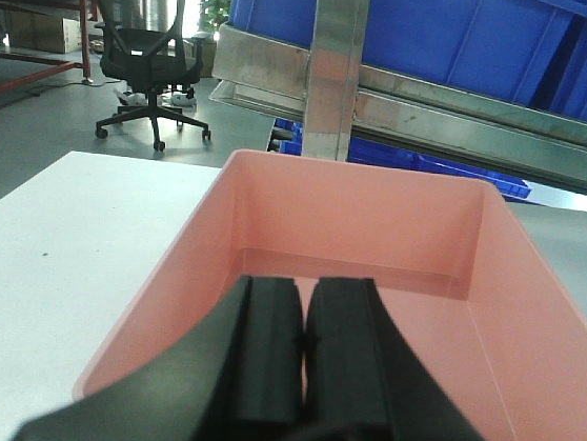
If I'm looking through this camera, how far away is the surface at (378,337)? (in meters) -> 0.088 m
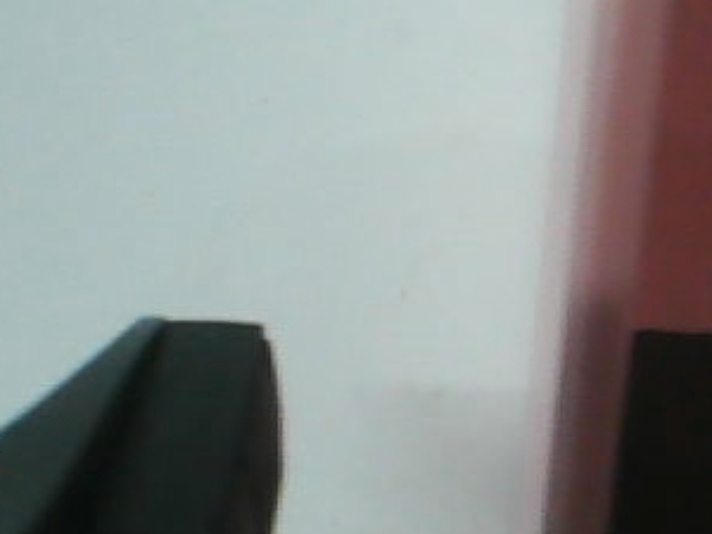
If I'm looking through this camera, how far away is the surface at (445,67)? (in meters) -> 0.193 m
